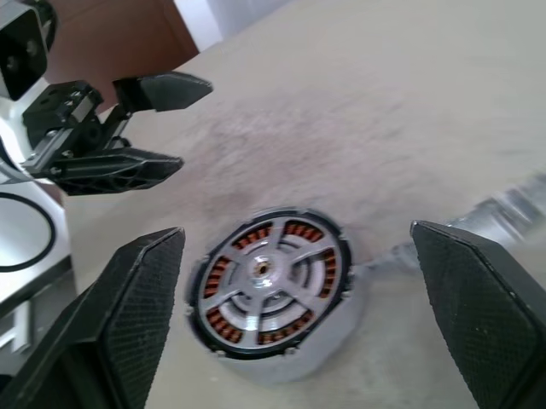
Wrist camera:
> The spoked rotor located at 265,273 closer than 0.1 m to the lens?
nope
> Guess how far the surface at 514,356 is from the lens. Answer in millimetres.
I'd estimate 60 mm.
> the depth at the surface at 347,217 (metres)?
I'd estimate 0.207 m.
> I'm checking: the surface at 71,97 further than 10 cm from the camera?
yep
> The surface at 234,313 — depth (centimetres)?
Close to 16.3 cm.
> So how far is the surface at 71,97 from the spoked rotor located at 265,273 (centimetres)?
roughly 18.1 cm
